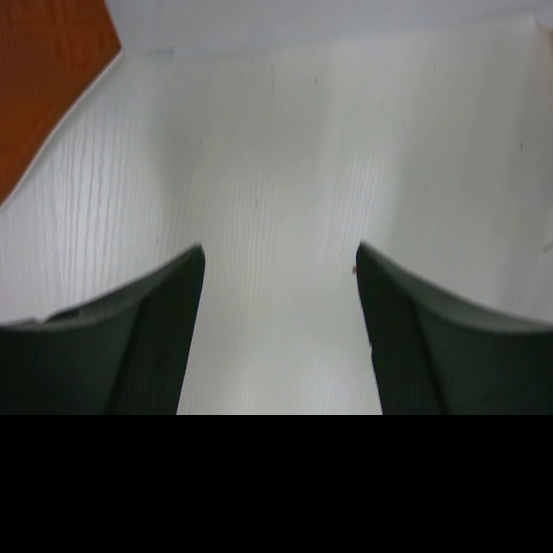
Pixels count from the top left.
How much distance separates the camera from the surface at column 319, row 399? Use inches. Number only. 14.4
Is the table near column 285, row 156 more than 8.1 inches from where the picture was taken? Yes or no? yes
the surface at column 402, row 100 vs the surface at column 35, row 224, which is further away surface at column 402, row 100
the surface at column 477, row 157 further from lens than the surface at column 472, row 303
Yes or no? yes
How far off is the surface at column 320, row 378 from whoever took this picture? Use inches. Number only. 14.2
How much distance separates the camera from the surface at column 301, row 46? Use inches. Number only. 10.5
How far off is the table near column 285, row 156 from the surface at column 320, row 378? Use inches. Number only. 9.4
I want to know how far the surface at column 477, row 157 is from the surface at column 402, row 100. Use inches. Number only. 4.7
